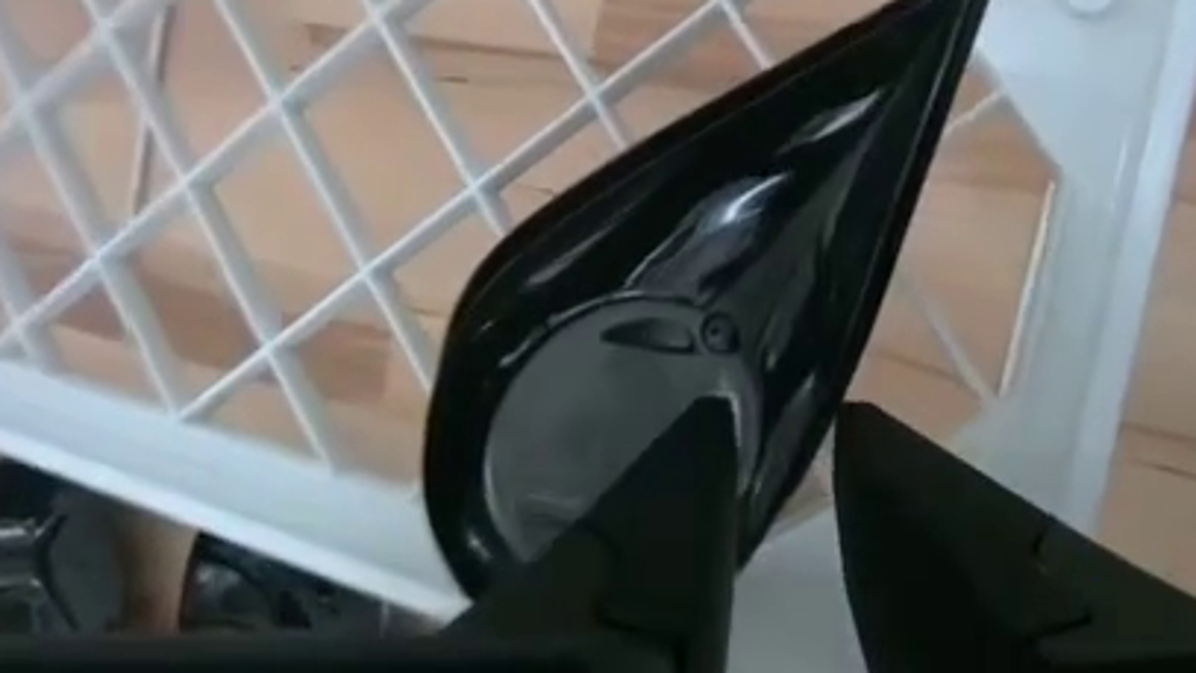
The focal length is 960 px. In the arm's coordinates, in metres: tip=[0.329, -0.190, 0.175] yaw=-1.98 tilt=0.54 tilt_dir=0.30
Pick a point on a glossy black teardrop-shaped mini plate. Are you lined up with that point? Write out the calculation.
Glossy black teardrop-shaped mini plate: at (694, 301)
Spot straight below the gripper: (803, 431)
Offset right in the image ≈ -0.012 m
Offset up in the image ≈ 0.015 m
Image right, in the arm's axes = (cos(yaw), sin(yaw)) = (cos(-1.98), sin(-1.98)) = (-0.398, -0.917)
Image up, in the arm's axes = (-sin(yaw), cos(yaw)) = (0.917, -0.398)
Move = offset right · image right + offset up · image up = -0.012 · (-0.398, -0.917) + 0.015 · (0.917, -0.398) = (0.019, 0.005) m
New position = tip + move = (0.329, -0.190) + (0.019, 0.005) = (0.348, -0.185) m
Distance to move = √(0.019² + 0.005²) = 0.01965 m
Lined up (within 0.02 m)? 0.01965 < 0.02, so yes
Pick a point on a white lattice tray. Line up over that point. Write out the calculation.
White lattice tray: at (1135, 124)
Spot straight below the gripper: (803, 431)
Offset right in the image ≈ 0.039 m
Offset up in the image ≈ 0.039 m
Image right, in the arm's axes = (cos(yaw), sin(yaw)) = (cos(-1.98), sin(-1.98)) = (-0.398, -0.917)
Image up, in the arm's axes = (-sin(yaw), cos(yaw)) = (0.917, -0.398)
Move = offset right · image right + offset up · image up = 0.039 · (-0.398, -0.917) + 0.039 · (0.917, -0.398) = (0.020, -0.051) m
New position = tip + move = (0.329, -0.190) + (0.020, -0.051) = (0.349, -0.241) m
Distance to move = √(0.020² + (-0.051)²) = 0.055 m
Lined up already (within 0.02 m)? 0.055 ≥ 0.02, so no
